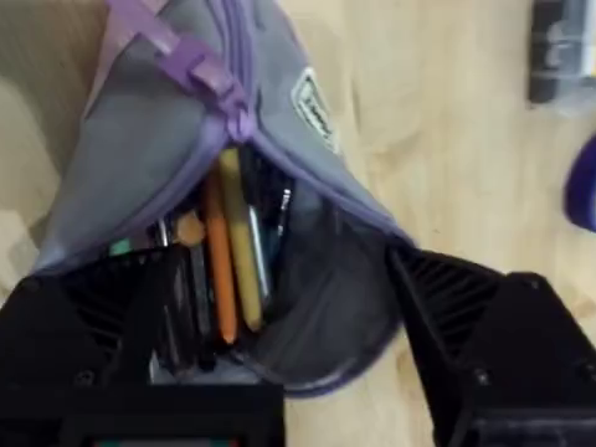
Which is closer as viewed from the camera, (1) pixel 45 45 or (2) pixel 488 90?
(1) pixel 45 45

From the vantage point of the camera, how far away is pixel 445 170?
32.1cm

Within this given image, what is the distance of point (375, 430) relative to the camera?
1.333ft

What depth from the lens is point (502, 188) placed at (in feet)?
1.17

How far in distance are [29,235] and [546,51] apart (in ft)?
1.06

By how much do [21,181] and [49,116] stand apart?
0.03 meters

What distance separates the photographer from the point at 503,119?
32.8 centimetres

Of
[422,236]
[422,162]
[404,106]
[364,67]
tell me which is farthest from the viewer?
[422,236]

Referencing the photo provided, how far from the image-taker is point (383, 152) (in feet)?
0.95

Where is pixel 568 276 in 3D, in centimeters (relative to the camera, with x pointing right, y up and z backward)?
(26.2, -5.1, -45.4)

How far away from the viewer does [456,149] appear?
1.046ft

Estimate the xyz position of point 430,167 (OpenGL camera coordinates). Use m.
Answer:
(0.090, 0.039, -0.314)

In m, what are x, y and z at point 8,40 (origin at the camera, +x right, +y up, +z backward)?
(-0.120, 0.076, -0.181)

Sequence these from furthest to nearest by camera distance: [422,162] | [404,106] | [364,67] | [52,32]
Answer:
[422,162]
[404,106]
[364,67]
[52,32]

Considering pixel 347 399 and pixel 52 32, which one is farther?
pixel 347 399

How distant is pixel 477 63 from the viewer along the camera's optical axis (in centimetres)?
29.7

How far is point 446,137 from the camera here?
310 millimetres

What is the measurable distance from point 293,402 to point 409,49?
26.0 cm

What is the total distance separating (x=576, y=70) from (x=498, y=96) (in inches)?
1.82

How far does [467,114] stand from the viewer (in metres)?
0.31

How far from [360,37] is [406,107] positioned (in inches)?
2.19

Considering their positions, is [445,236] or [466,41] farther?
[445,236]

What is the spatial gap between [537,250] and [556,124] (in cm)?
11.4
